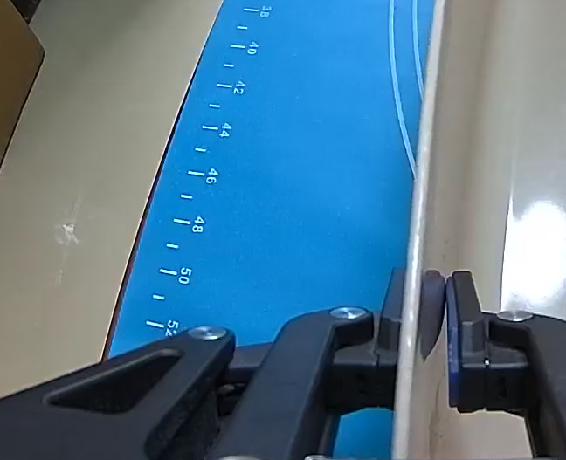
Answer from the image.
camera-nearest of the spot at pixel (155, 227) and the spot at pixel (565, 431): the spot at pixel (565, 431)
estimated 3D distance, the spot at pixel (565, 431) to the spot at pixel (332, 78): 20.4 centimeters
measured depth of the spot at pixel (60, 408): 7.2 centimeters
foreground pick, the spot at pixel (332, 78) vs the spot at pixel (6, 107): the spot at pixel (332, 78)
